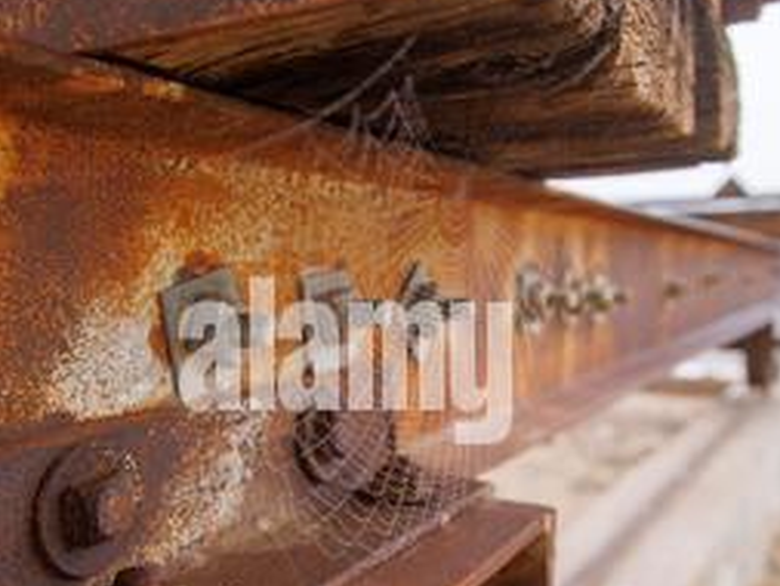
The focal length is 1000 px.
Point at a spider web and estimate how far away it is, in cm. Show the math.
Location: (368, 436)
Edge pixels: (368, 553), (411, 41)
Span in the image = sqrt((411 - 368)^2 + (553 - 41)^2) = 514 px
True span ≈ 26.8 cm
Depth = focal length * true span / span in the image = 1000 * 26.8 / 514 = 52.1 cm
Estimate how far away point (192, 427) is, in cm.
44.5
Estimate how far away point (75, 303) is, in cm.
40.0
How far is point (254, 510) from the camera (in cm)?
48.0
